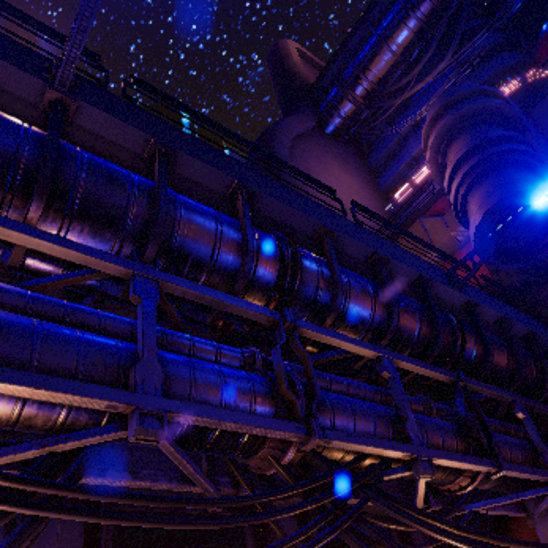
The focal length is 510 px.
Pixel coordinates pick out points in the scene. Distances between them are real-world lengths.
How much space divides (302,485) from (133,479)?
2.45m

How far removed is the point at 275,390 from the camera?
24.6ft

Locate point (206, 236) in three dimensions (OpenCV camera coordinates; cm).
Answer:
(-103, -52, 811)

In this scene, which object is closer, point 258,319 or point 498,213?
point 258,319

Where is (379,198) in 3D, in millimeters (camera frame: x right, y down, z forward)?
(8190, -5476, 39490)

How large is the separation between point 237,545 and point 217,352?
504cm

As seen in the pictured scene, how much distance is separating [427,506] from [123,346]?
7836 millimetres

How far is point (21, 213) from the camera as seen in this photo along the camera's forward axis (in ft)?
22.4

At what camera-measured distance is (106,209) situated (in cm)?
730

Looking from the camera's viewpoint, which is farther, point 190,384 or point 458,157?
point 458,157

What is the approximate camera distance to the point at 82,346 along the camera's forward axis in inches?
242

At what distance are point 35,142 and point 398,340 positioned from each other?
24.0ft

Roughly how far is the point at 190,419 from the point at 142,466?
14.8ft

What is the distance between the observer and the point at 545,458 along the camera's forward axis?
11084 mm

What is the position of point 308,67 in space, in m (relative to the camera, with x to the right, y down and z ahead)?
(3.51, -19.12, 51.49)

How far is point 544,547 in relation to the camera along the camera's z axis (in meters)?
10.0

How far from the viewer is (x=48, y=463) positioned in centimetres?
550

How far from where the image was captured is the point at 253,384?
24.3 feet

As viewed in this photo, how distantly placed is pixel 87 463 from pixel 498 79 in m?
37.4

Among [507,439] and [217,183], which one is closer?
[217,183]

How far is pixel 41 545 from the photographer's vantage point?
321 inches

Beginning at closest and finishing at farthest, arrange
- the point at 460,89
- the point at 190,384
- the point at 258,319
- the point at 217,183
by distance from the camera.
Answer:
the point at 190,384 < the point at 258,319 < the point at 217,183 < the point at 460,89

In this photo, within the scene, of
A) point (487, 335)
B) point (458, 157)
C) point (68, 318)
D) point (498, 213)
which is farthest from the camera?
point (458, 157)
